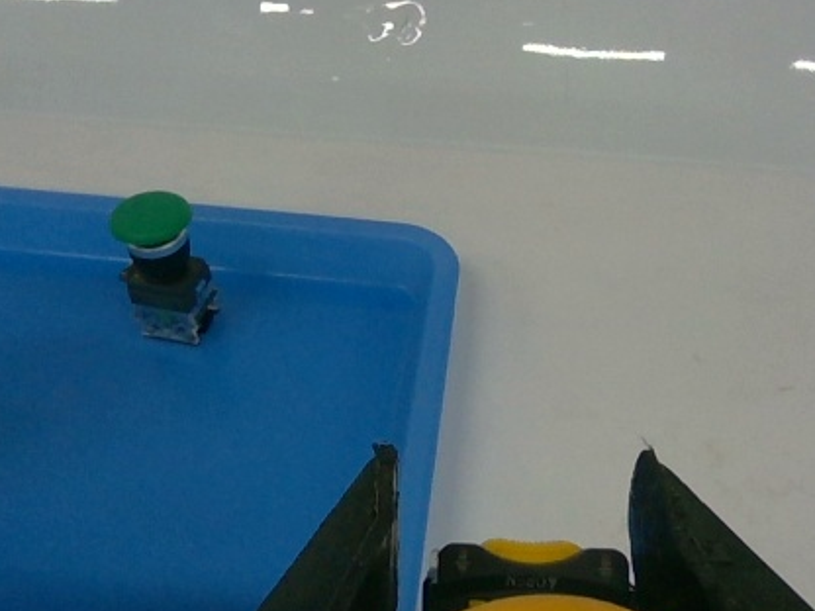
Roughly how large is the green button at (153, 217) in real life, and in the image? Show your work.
Actual span ≈ 3.7 cm
Endpoints: (113, 231), (189, 206)
Apparent span = sqrt((189 - 113)^2 + (231 - 206)^2) = 80 px
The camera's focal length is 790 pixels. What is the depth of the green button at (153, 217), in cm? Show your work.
Distance from the camera = focal length * actual span / apparent span = 790 * 3.7 / 80 = 36.5 cm
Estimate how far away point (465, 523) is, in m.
0.352
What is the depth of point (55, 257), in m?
0.466
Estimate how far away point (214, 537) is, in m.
0.340
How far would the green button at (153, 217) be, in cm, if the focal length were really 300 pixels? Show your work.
Distance from the camera = focal length * actual span / apparent span = 300 * 3.7 / 80 = 13.9 cm
